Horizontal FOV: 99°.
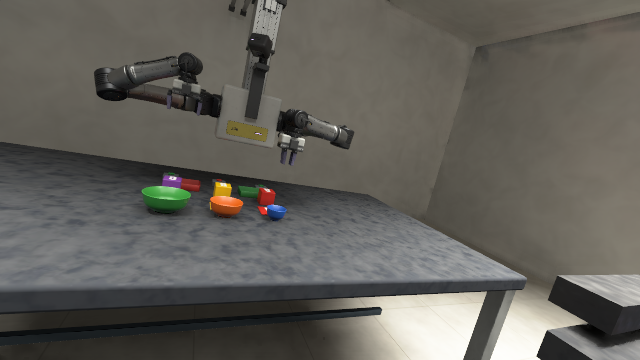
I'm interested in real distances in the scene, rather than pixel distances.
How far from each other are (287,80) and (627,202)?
427.6cm

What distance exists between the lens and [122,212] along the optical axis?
87.2 cm

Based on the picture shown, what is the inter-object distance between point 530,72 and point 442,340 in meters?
4.195

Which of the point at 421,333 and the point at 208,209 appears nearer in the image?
the point at 208,209

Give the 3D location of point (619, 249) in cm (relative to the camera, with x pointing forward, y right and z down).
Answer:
(303.9, 329.1, 76.4)

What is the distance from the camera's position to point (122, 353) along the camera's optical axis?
1277 millimetres

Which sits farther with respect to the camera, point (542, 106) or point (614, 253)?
point (542, 106)

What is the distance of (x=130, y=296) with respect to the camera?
1.844 ft

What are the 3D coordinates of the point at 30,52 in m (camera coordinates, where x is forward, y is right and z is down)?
(2.867, -3.000, -1.321)

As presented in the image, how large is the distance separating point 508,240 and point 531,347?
2.364m

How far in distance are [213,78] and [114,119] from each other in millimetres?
1248

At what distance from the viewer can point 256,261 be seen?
0.764m

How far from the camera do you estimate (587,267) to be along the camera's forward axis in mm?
3255

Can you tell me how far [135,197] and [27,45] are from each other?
3.294 metres

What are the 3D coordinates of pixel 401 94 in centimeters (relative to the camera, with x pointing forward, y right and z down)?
(472.2, 139.1, -145.9)

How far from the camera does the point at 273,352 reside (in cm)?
147.9

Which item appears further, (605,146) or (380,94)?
(380,94)

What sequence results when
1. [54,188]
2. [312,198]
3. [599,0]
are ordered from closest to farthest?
[54,188]
[312,198]
[599,0]

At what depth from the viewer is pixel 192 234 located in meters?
0.834

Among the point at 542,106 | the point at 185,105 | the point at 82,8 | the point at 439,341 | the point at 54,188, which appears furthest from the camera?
the point at 542,106

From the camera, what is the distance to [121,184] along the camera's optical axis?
112.4 centimetres

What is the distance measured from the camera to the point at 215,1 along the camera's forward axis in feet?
11.093

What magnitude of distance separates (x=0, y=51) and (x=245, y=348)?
3802 millimetres
